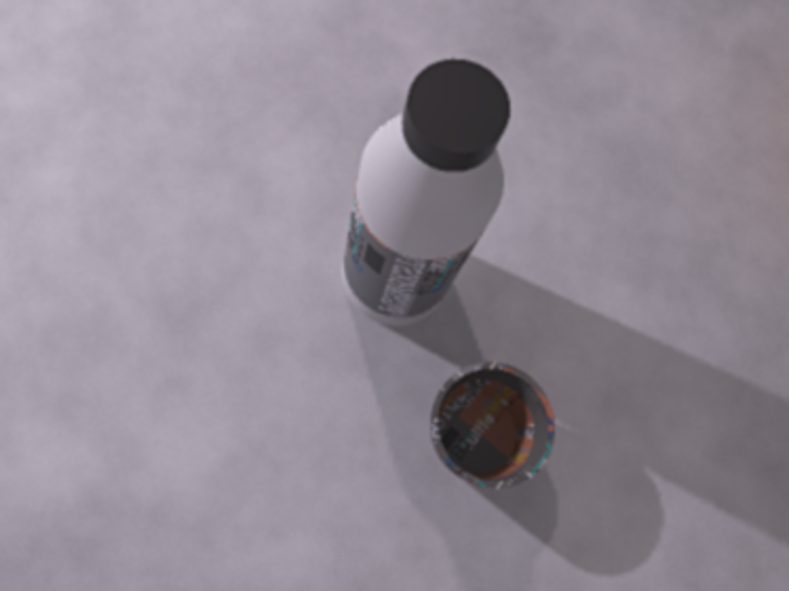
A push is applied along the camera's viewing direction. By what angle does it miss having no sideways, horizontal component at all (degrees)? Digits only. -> 18
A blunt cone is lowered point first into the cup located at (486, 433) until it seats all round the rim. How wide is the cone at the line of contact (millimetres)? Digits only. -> 45
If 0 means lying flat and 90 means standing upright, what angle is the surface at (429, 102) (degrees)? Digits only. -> 0
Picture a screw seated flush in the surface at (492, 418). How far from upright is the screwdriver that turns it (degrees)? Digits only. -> 0
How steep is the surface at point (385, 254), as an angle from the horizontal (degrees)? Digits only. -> 90
